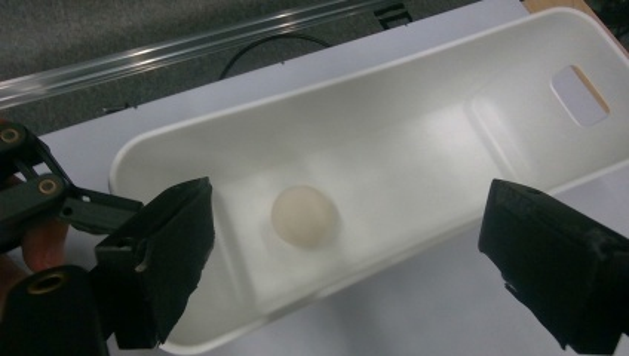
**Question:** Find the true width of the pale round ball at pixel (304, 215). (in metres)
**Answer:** 0.05 metres

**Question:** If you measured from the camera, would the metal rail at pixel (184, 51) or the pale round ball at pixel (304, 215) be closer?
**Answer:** the pale round ball

